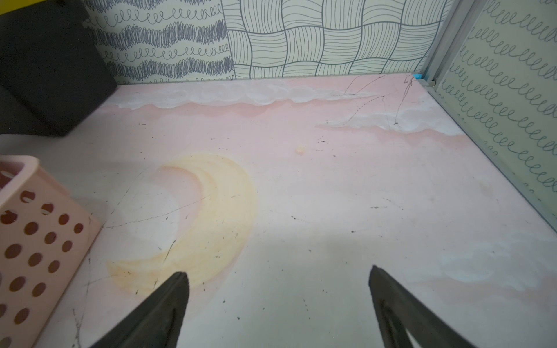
left or right from the gripper to the pink basket located at column 49, row 231 ... left
forward distance from the fingertips along the gripper's pointing direction to the pink basket located at column 49, row 231 ... 5.0 cm
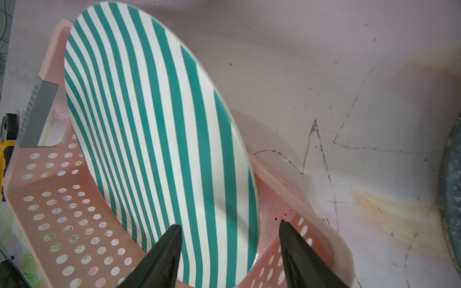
left or right from the gripper to the green-and-white striped plate located at column 164, row 150 ... left
forward distance from the fingertips along the gripper's pointing direction to the green-and-white striped plate located at column 164, row 150 ... 4.9 cm
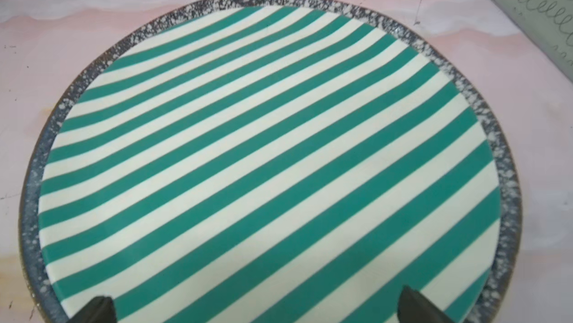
left or right from the gripper to the speckled plate located at column 272, row 168 ... right
forward distance from the fingertips along the gripper's pointing direction to the speckled plate located at column 272, row 168 ... 8.8 cm
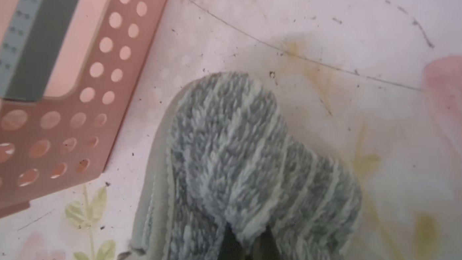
left or right from the gripper to the pink basket located at column 11, row 150 ... left
forward distance from the fingertips along the gripper's pointing direction to the pink basket located at column 11, row 150 ... 1.7 cm
